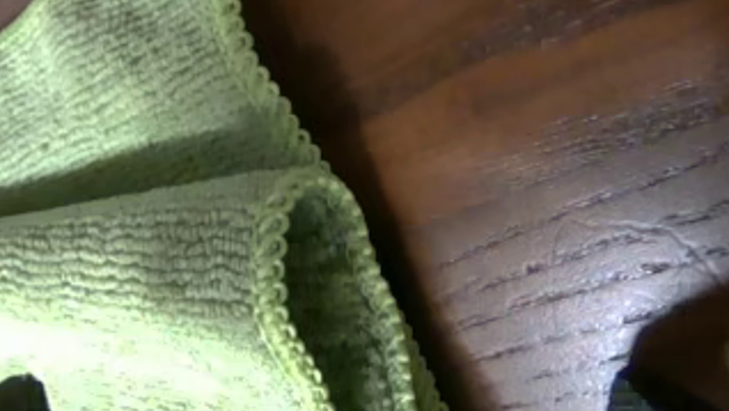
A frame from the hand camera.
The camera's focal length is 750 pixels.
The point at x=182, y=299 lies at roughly 4.3 inches from the camera.
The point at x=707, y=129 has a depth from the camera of 3.3 inches.
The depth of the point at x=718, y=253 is 3.4 inches.
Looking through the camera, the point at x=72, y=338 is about 5.3 inches away.
